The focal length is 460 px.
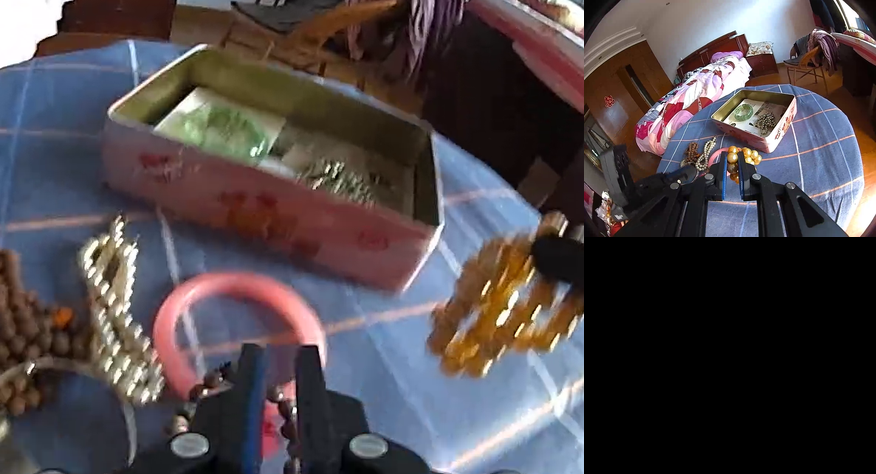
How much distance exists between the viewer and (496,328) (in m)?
0.151

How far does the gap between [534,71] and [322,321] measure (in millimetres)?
1362

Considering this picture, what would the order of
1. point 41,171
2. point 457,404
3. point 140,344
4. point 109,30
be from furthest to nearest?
1. point 109,30
2. point 41,171
3. point 457,404
4. point 140,344

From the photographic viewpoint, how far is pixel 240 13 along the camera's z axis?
4.014 feet

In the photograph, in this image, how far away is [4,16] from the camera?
881 millimetres

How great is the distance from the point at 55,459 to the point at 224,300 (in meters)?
0.111

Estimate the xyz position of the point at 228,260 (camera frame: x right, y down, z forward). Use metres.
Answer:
(-0.034, 0.012, 0.239)

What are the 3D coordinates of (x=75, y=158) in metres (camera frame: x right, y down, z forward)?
(-0.136, -0.050, 0.260)

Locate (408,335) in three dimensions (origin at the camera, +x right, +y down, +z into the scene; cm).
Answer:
(6.3, 5.3, 23.3)

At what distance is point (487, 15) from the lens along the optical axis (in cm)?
132.0

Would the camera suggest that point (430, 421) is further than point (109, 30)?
No

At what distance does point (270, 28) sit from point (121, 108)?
3.528 ft

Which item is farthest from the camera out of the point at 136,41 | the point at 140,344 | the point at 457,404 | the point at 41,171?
the point at 136,41

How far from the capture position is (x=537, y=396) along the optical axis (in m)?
0.216

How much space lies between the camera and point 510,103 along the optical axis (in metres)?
1.480

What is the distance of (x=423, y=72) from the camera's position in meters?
1.208

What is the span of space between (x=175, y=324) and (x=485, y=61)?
1581mm

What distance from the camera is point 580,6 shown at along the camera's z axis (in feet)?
5.948

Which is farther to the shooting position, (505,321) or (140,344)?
(140,344)

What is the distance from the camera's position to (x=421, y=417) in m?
0.194

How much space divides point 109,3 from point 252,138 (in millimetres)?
1921

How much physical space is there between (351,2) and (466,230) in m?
1.035

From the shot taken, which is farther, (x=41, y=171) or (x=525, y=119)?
(x=525, y=119)
